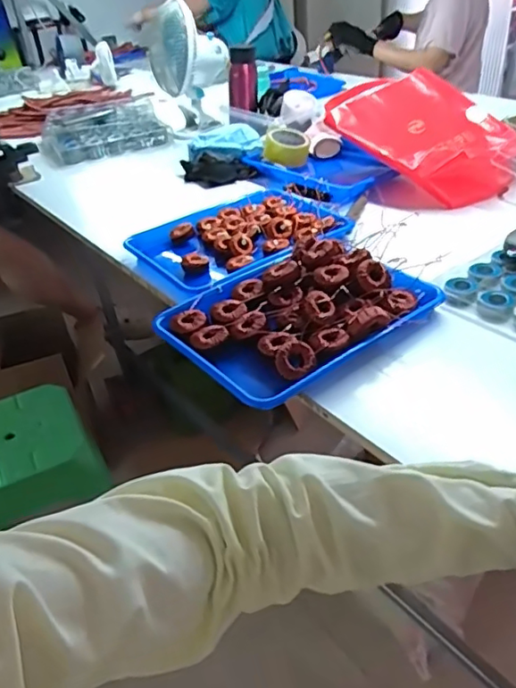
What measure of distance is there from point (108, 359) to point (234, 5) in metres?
1.704

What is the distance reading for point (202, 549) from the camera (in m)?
0.331

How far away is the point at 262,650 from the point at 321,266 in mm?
816

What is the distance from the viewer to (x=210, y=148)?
1.305 metres

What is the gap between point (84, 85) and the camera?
2214 mm

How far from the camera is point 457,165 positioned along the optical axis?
3.261 ft

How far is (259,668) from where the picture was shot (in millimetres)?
1158

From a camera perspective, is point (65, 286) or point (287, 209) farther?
point (65, 286)

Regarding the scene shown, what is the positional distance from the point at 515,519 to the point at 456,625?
86.2 cm

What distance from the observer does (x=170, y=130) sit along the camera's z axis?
154.0 cm

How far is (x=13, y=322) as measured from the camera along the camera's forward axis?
4.768ft

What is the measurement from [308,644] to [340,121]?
3.392 feet

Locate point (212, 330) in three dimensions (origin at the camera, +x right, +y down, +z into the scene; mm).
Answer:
(-59, -17, 747)

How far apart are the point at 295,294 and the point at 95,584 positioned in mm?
574

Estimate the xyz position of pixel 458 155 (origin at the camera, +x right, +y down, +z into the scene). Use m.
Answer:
(0.339, -0.319, 0.980)

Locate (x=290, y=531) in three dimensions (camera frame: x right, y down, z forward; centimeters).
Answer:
(2.0, 11.4, 35.2)

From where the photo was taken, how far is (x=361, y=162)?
1.284 metres

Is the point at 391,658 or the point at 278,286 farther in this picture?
the point at 391,658

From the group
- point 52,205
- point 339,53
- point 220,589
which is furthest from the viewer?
point 339,53

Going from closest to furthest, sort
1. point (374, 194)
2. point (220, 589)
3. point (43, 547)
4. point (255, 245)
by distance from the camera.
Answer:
point (43, 547), point (220, 589), point (255, 245), point (374, 194)

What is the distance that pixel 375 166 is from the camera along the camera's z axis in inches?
47.97

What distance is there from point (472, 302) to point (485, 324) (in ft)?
0.130

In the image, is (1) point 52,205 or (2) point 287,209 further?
(1) point 52,205
